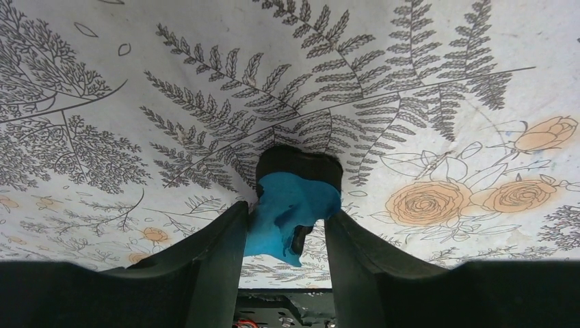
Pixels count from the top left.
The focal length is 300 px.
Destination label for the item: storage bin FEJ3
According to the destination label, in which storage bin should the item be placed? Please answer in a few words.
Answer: Storage bin FEJ3
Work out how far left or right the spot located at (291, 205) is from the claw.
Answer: About 3 millimeters to the right, I think.
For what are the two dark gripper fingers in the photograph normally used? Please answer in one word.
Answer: Grasping
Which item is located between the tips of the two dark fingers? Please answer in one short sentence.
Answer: A teal and black object is between the tips of the two dark fingers.
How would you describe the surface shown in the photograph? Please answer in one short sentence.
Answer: It is a pale surface printed with line drawings of fern leaves and orange flowers.
